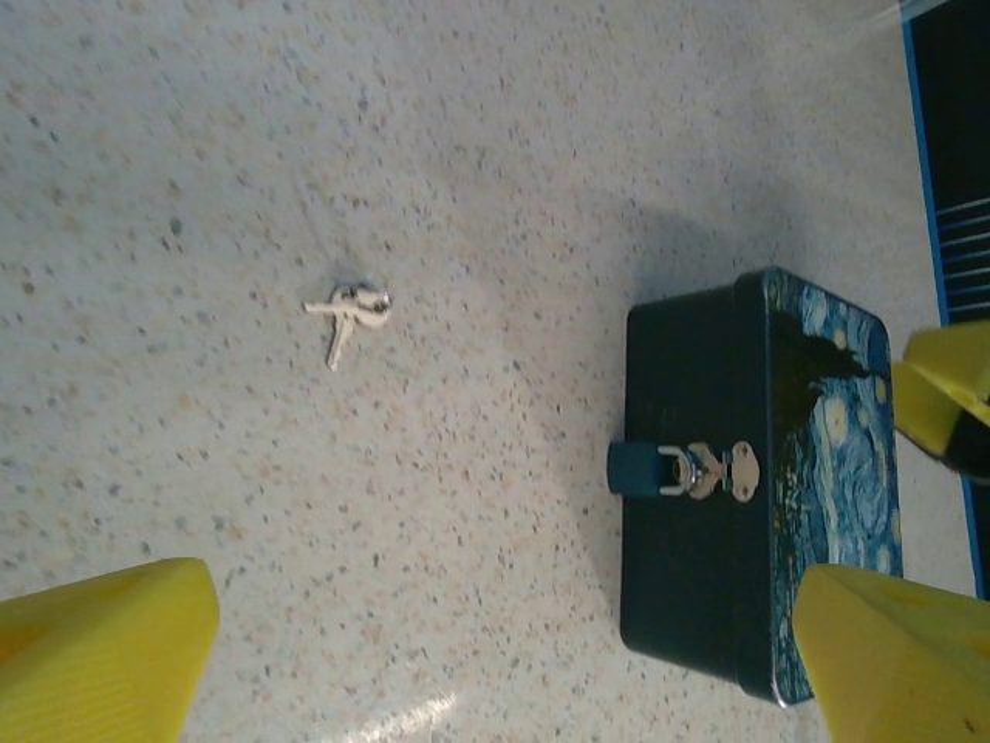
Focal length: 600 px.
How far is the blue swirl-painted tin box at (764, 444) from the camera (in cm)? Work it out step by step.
Physical size ≈ 16.7 cm
Opposite edges: (759, 696), (768, 268)
Apparent size = √((768 - 759)² + (696 - 268)²) = 428 px
Distance = focal length · physical size / apparent size = 600 · 16.7 / 428 = 23.4 cm
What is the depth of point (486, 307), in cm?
25.0
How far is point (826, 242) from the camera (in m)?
0.465
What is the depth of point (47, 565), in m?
0.152
